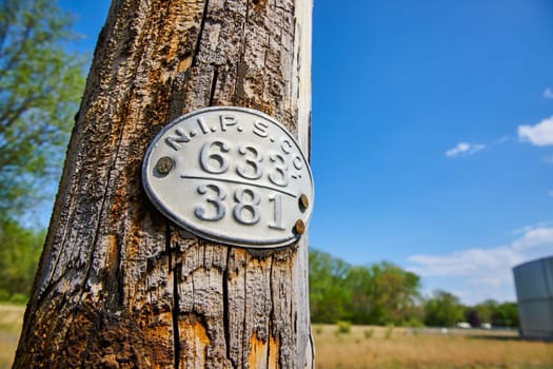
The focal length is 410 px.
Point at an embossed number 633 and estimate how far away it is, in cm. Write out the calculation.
Location: (248, 164)
Endpoints: (200, 154), (299, 169)
Size in pixels = sqrt((299 - 200)^2 + (169 - 154)^2) = 100 px
Physical size ≈ 6.9 cm
Distance from the camera = focal length * physical size / size in pixels = 410 * 6.9 / 100 = 28.3 cm
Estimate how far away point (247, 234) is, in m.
0.27
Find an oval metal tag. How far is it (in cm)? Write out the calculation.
Location: (231, 178)
Endpoints: (149, 149), (311, 208)
Size in pixels = sqrt((311 - 149)^2 + (208 - 149)^2) = 172 px
Physical size ≈ 11.7 cm
Distance from the camera = focal length * physical size / size in pixels = 410 * 11.7 / 172 = 27.9 cm
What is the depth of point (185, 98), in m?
0.29
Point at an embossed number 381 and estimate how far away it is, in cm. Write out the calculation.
Location: (240, 206)
Endpoints: (198, 192), (281, 212)
Size in pixels = sqrt((281 - 198)^2 + (212 - 192)^2) = 85 px
Physical size ≈ 5.7 cm
Distance from the camera = focal length * physical size / size in pixels = 410 * 5.7 / 85 = 27.5 cm
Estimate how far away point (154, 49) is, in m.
0.31
